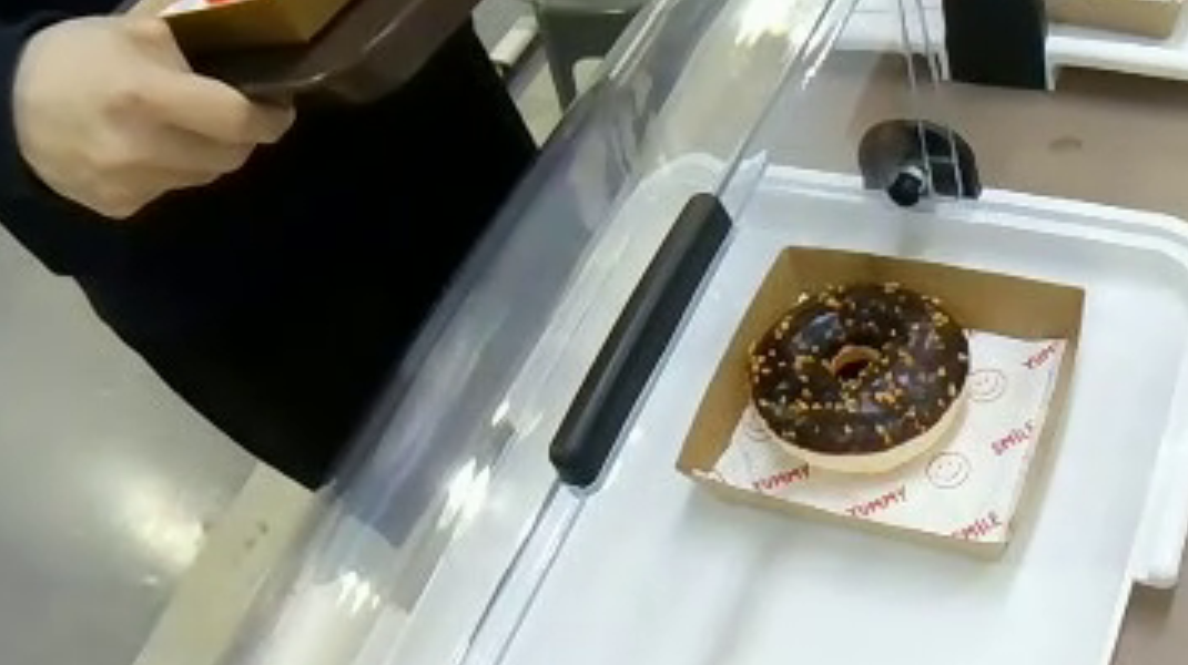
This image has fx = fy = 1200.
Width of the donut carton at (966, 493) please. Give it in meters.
Close to 0.148 m.
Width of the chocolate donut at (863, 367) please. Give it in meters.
Close to 0.090 m.
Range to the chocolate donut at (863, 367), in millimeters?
Approximately 497 mm.
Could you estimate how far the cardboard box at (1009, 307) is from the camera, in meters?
The camera is 0.514 m from the cardboard box at (1009, 307).
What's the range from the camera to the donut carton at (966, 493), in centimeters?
Around 48.0 cm.
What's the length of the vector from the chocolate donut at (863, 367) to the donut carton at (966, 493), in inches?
It comes to 2.7 in.
